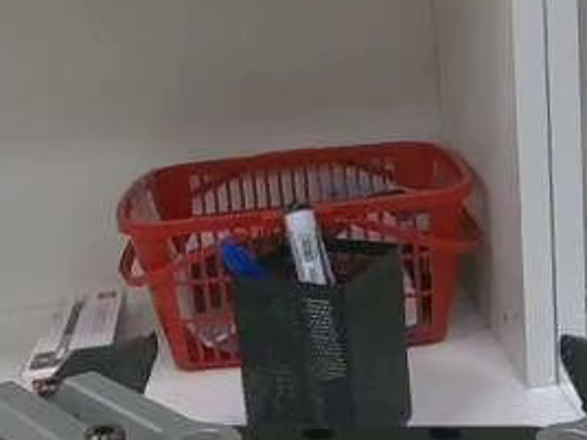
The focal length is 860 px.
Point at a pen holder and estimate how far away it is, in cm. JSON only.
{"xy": [320, 346], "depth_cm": 44.7}
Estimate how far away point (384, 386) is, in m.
0.476
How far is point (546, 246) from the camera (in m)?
0.512
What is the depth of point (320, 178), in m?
0.731
